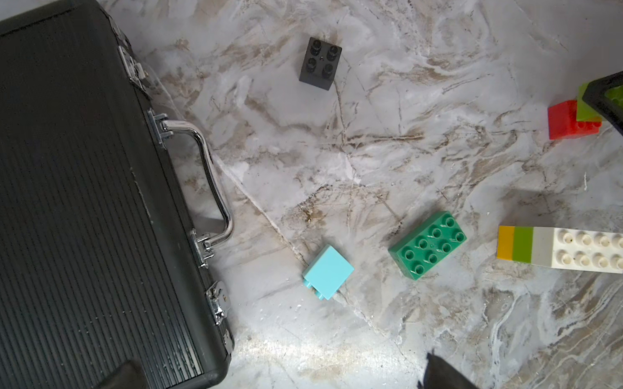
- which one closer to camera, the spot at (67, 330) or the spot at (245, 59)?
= spot at (67, 330)
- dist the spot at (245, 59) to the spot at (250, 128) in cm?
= 6.5
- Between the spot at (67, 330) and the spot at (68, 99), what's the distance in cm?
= 16.0
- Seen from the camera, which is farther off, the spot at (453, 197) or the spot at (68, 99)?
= spot at (453, 197)
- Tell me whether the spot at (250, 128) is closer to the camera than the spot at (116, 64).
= no
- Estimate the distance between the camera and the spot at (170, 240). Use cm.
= 20.0
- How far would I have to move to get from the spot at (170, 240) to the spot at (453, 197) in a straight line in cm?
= 27.3
